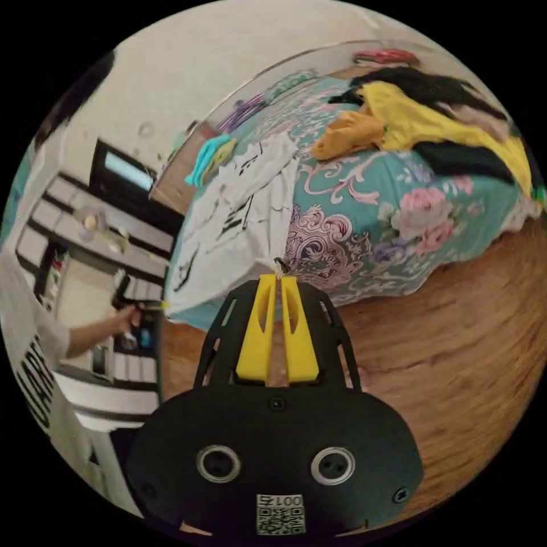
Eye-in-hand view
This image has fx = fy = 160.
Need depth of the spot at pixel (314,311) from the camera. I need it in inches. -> About 3.4 inches.
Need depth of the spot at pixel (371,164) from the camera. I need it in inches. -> About 7.1 inches.
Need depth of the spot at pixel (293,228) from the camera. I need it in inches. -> About 9.2 inches.
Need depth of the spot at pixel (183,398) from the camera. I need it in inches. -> About 1.7 inches.
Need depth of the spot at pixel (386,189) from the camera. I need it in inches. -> About 6.2 inches.
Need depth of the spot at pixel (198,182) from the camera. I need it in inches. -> About 29.7 inches.
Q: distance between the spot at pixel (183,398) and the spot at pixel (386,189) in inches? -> About 10.5 inches, straight-line.
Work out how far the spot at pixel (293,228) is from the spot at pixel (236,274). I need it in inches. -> Straight line: 5.4 inches.
